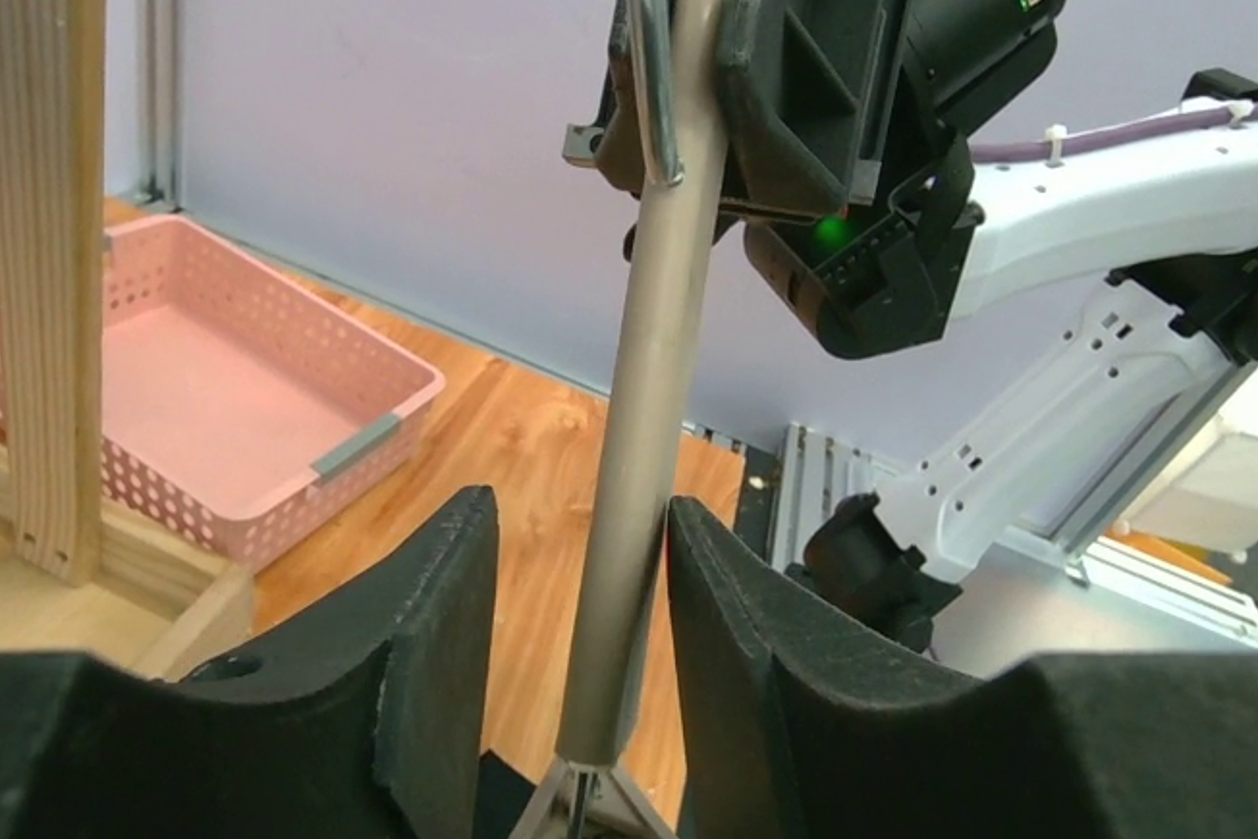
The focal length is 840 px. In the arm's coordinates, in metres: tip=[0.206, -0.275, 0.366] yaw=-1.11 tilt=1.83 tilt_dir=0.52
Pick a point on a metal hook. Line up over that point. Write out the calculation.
Metal hook: pixel (655, 114)
Spot straight below the gripper: (577, 505)
Gap right in the picture ~ -0.005 m (measured parallel to the ground, though from here the point appears right of the landing spot)
Gap up in the picture ~ 0.019 m
Picture right, in the arm's axes = (cos(yaw), sin(yaw)) = (cos(-1.11), sin(-1.11)) = (0.445, -0.896)
Picture up, in the arm's axes = (-sin(yaw), cos(yaw)) = (0.896, 0.445)
Move = gap right * picture right + gap up * picture up = -0.005 * (0.445, -0.896) + 0.019 * (0.896, 0.445) = (0.015, 0.013) m
Goal = tip + move = (0.206, -0.275) + (0.015, 0.013) = (0.221, -0.262) m
Distance to move = sqrt(0.015**2 + 0.013**2) = 0.01985 m
Lined up to begin with (within 0.02 m)? 0.01985 < 0.02, so yes
